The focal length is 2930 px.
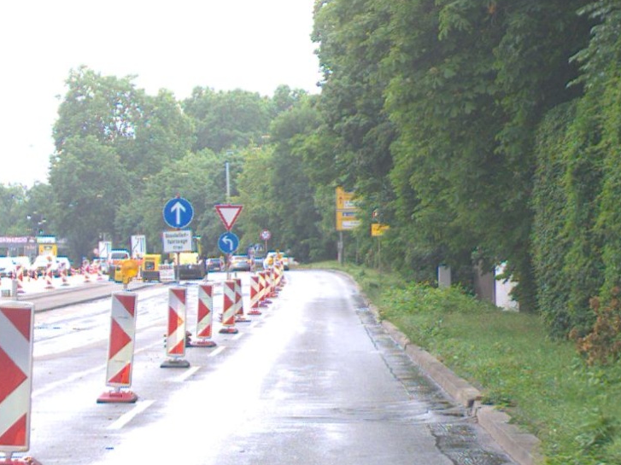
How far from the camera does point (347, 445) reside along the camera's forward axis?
81.6ft

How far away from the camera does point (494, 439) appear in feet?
83.7

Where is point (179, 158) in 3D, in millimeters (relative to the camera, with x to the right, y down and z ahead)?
(-2566, -1448, 57514)

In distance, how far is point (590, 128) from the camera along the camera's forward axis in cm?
4793

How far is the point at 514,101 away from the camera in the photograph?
5267 centimetres

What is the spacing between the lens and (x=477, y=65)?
51556mm

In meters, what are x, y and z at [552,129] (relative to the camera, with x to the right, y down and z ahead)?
(4.09, -1.74, 49.45)

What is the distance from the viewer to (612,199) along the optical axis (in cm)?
4156

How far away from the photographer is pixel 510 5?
48.4 m

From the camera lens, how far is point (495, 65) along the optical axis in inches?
2048

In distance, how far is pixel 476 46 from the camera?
2075 inches
